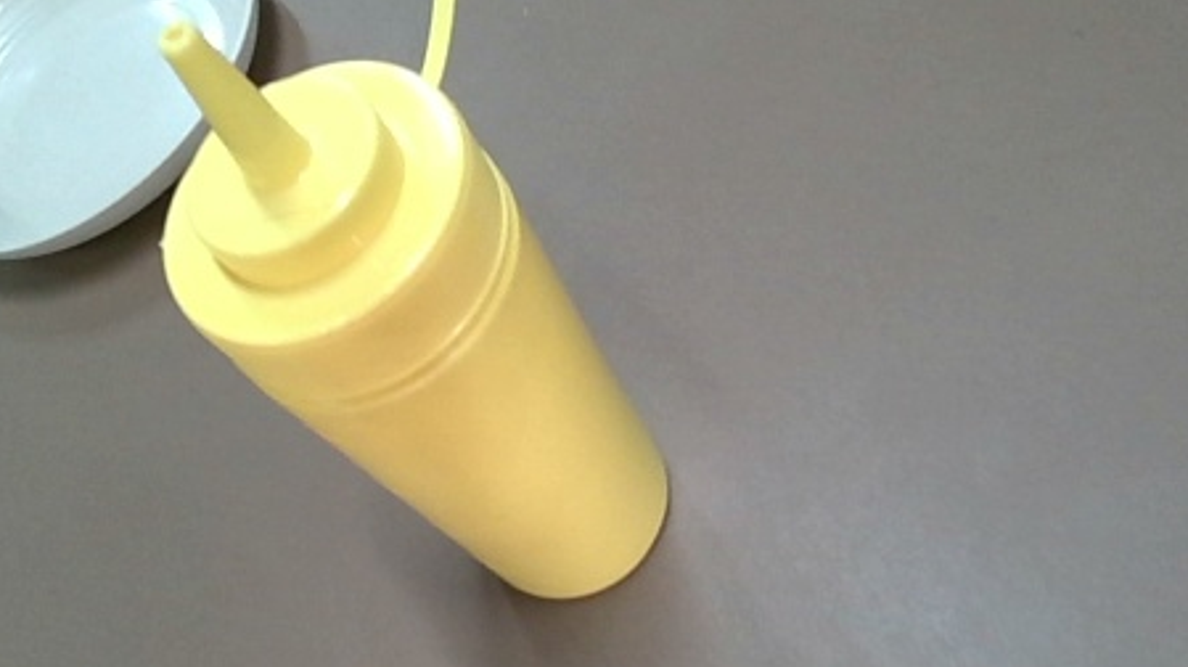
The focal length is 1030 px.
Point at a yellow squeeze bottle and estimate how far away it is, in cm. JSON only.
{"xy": [358, 258], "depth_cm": 17.0}
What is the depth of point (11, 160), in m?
0.470
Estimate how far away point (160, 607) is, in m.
0.360
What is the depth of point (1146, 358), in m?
0.284
